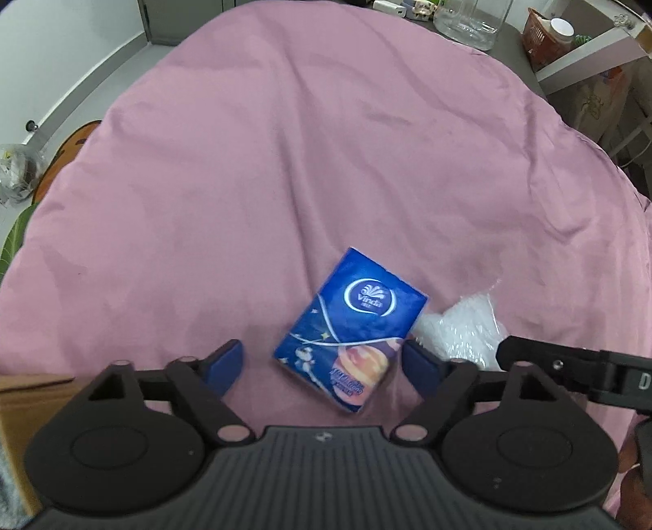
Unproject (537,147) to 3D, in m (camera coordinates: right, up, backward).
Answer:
(0.216, 0.125, -0.230)

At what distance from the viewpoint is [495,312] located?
0.573 feet

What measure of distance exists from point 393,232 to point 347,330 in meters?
0.07

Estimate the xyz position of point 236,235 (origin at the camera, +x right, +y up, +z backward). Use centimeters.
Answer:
(-5.1, 2.1, -17.4)

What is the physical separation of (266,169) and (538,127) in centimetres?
28.7

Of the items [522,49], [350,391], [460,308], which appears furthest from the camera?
[522,49]

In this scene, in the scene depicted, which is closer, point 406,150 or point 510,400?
point 510,400

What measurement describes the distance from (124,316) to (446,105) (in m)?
0.30

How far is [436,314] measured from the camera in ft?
0.51

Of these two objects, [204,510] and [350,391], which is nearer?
[204,510]

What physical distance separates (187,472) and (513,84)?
0.41 meters

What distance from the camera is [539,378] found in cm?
7.3

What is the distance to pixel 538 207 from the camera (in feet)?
0.69

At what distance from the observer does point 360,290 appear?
0.15 metres

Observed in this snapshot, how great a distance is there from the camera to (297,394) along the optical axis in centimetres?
15.0

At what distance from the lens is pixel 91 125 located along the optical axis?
0.71 metres

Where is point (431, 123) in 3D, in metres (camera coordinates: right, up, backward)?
(0.089, 0.121, -0.216)

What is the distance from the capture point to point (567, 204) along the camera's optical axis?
21.8 centimetres

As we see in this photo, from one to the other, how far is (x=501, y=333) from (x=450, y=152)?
0.14 m

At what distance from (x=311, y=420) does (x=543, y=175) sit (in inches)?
11.23

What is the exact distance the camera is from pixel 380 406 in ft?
0.49

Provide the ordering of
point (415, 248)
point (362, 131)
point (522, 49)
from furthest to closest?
1. point (522, 49)
2. point (362, 131)
3. point (415, 248)

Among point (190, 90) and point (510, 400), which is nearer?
point (510, 400)
